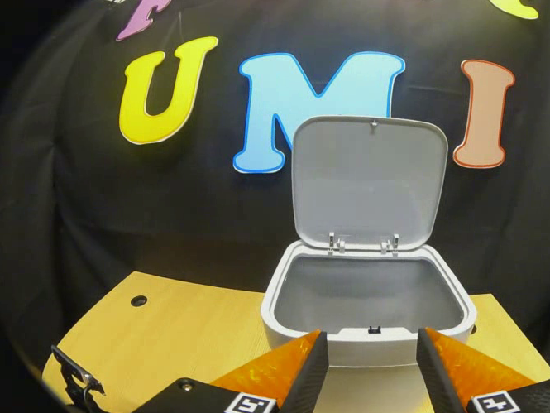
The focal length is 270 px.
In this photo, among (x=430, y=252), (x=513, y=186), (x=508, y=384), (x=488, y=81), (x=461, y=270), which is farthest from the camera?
(x=461, y=270)

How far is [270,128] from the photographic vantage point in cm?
51.8

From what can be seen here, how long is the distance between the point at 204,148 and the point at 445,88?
53.7 centimetres

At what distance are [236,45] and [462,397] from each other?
68.1 centimetres

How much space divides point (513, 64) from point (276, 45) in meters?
0.549

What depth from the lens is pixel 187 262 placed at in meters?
0.688

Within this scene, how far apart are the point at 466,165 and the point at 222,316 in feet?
2.223

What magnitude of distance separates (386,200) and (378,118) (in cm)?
11.5

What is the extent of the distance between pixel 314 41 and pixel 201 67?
0.261 meters

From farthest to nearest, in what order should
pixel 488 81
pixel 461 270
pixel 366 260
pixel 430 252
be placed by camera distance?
1. pixel 461 270
2. pixel 488 81
3. pixel 366 260
4. pixel 430 252

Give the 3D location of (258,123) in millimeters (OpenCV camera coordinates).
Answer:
(-44, -190, 523)

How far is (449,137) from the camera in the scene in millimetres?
443

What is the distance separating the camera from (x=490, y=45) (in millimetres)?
344

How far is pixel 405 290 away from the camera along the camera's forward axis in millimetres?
341

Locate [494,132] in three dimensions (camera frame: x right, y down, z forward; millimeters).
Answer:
(457, -201, 408)

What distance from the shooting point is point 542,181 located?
0.379 m

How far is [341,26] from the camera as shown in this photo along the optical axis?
0.431 m

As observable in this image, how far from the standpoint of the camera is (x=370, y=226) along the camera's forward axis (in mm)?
323

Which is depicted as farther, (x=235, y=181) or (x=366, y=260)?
(x=235, y=181)

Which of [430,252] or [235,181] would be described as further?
[235,181]

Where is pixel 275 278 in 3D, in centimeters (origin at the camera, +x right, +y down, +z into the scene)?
(-0.3, 8.6, 27.3)

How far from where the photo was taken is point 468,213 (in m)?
0.478

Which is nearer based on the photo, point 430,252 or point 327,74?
point 430,252
